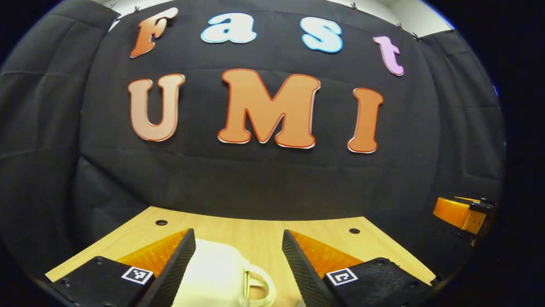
(1) Tell me which of pixel x=176, y=47 and pixel x=337, y=193 sits nearer to the lens.
Solution: Pixel x=176, y=47.
(2) Tell me which of pixel x=309, y=31 and pixel x=162, y=198 sits nearer to the lens.
Solution: Pixel x=309, y=31.
(3) Is it more than 140 cm from the camera to the black cloth wall @ x=230, y=180? Return a boolean.
Solution: False
(4) am i right that pixel x=130, y=110 is further from camera than pixel x=380, y=237
Return a boolean.
Solution: False
(5) Give me the direct distance from the wooden table @ x=252, y=233 to the black cloth wall @ x=230, y=180.
Solution: 31.2 cm.
